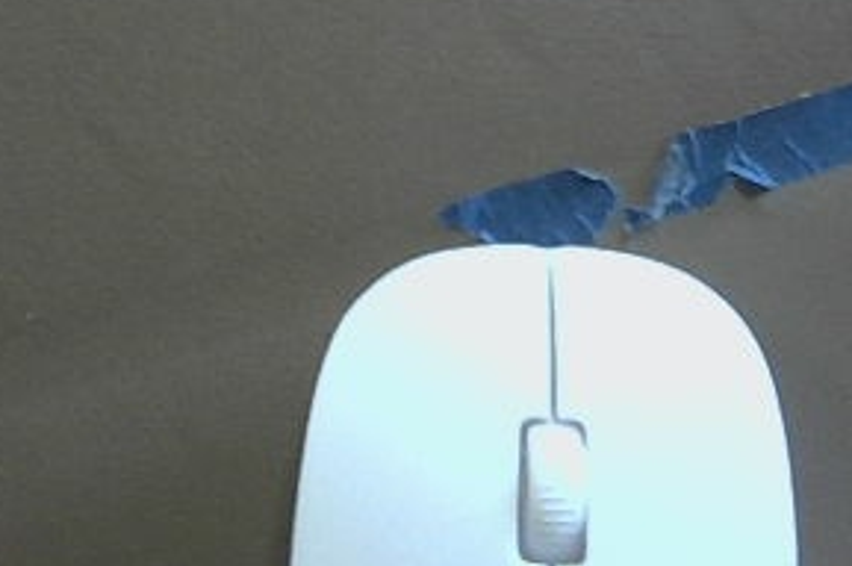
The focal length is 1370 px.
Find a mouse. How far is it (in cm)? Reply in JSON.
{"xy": [546, 555], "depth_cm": 14.9}
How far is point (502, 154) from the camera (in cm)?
17.5
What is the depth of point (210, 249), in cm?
17.2
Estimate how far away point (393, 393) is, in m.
0.154
